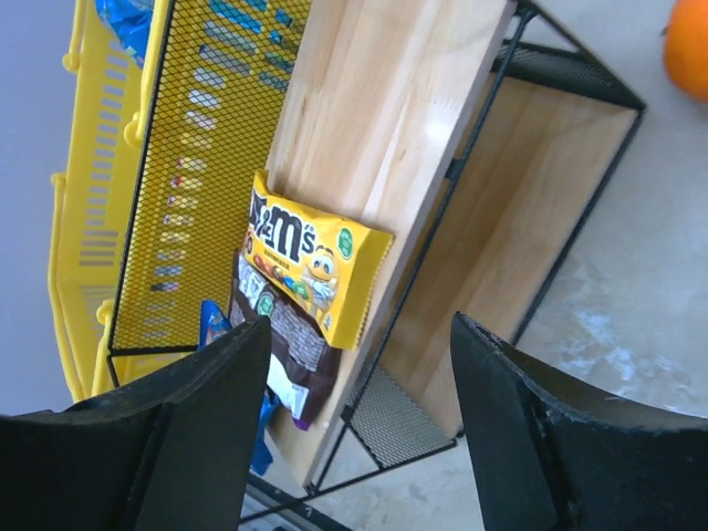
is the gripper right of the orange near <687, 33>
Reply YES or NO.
NO
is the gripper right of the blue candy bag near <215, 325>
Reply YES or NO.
YES
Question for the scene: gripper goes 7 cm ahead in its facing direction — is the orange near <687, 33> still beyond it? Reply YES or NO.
YES
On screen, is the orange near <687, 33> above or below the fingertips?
Above
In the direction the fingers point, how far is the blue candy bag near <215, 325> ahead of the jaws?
Roughly 97 mm
